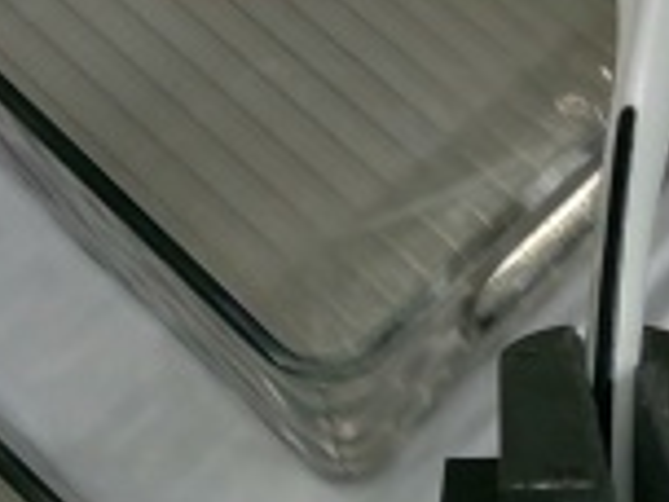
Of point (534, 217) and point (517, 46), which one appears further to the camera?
point (517, 46)

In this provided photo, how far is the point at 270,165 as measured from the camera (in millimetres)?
243

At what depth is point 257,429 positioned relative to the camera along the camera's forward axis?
0.704 ft

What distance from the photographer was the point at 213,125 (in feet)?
0.81

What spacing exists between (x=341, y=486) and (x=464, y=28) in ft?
0.41

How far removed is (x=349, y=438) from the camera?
0.18 metres

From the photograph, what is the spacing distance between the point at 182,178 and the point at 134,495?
0.08 m

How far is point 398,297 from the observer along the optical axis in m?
0.23

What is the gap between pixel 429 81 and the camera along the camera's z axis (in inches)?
9.89

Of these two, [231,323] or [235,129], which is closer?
[231,323]

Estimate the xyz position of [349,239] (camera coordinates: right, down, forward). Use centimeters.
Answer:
(0.5, -0.2, 23.2)

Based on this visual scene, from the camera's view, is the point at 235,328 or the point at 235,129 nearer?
the point at 235,328

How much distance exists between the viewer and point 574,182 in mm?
158

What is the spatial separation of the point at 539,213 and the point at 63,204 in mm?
102

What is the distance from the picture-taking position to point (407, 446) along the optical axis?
211mm

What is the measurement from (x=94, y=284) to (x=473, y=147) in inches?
3.75

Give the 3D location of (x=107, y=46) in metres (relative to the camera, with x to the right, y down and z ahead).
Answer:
(-0.055, -0.051, 0.261)
